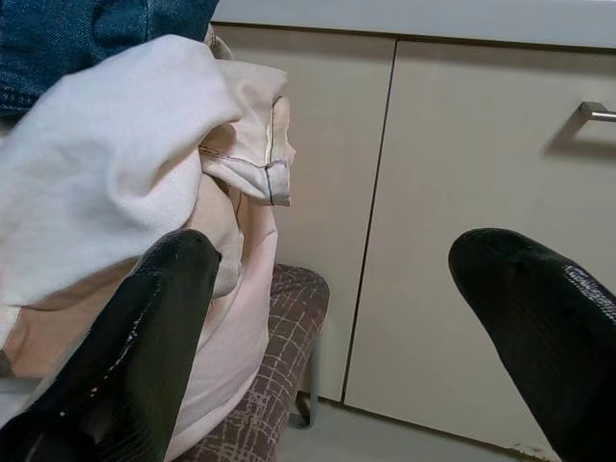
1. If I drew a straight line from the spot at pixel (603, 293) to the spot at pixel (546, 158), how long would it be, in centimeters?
Just about 41.4 cm.
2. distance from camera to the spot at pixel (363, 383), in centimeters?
Depth: 74.4 cm.
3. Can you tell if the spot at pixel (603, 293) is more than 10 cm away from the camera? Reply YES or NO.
NO.
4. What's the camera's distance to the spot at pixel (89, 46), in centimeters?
18.5 cm or so.
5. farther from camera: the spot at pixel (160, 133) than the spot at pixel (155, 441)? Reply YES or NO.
YES.
